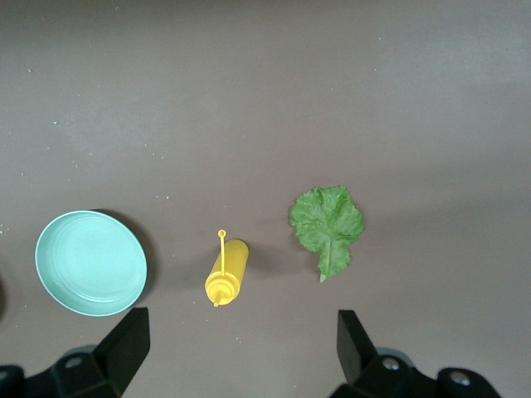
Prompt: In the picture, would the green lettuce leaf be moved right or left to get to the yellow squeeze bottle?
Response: Left

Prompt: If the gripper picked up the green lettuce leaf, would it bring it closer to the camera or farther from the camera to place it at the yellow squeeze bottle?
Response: Closer

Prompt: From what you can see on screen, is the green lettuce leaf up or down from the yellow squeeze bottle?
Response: Up

